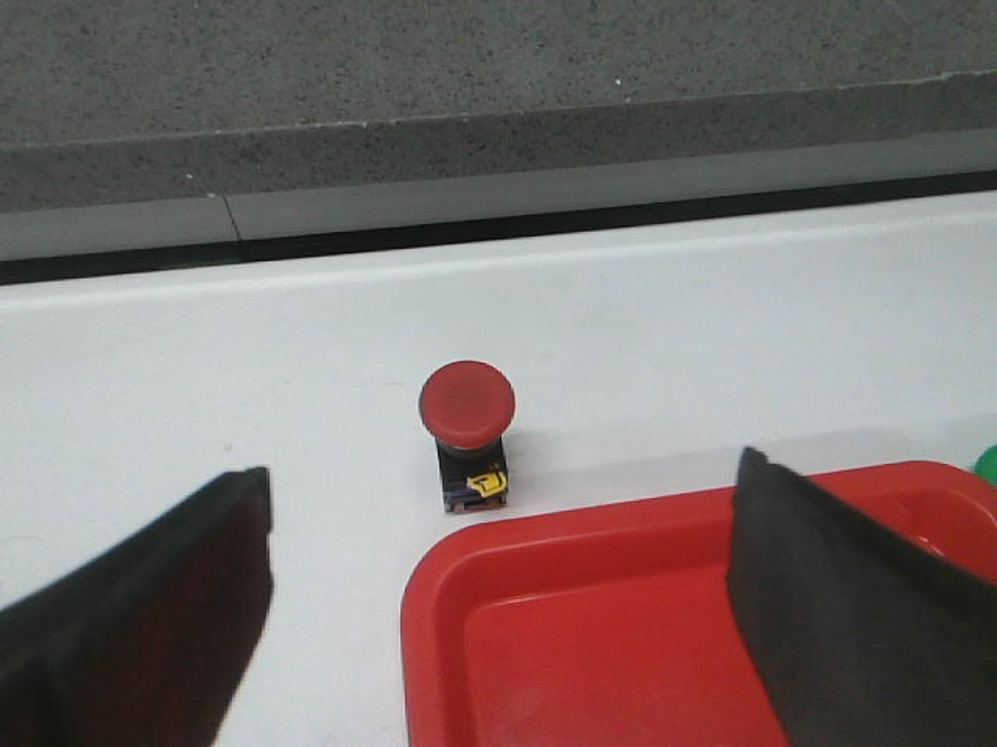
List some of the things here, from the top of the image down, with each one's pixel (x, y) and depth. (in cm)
small bottle with red cap: [468, 406], 30.1 cm
red plastic tray: [612, 624], 32.4 cm

